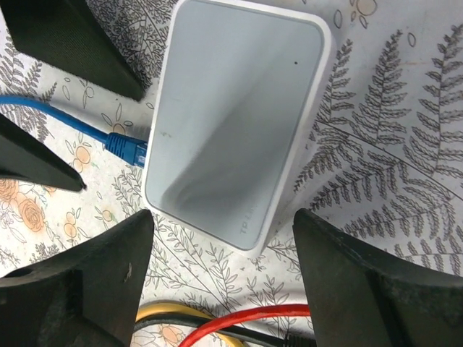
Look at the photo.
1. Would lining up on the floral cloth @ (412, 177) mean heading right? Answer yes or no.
Yes.
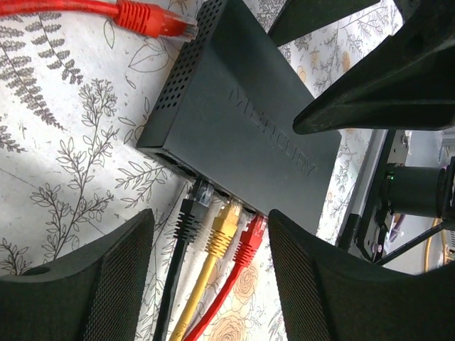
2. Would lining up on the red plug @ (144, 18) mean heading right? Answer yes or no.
No.
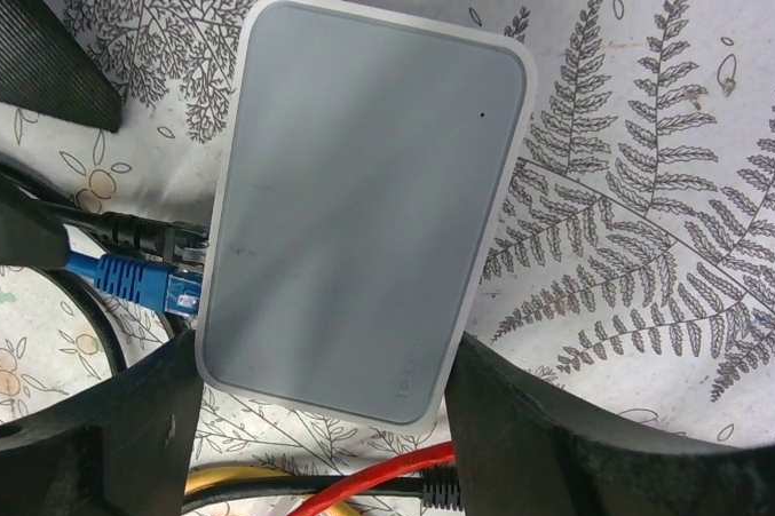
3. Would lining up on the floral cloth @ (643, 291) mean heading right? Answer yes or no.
Yes.
